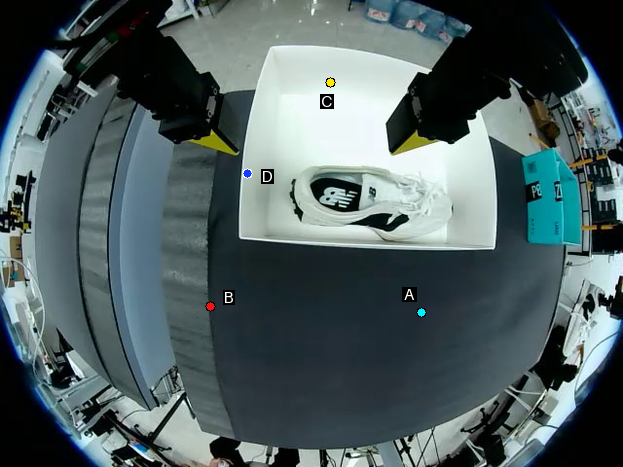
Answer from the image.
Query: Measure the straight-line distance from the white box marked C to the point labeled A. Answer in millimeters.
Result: About 508 mm.
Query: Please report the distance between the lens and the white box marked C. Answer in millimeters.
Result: About 330 mm.
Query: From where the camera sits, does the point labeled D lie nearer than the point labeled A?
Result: Yes.
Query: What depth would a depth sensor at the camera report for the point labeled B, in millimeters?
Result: About 357 mm.
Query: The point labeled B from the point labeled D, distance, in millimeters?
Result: About 287 mm.
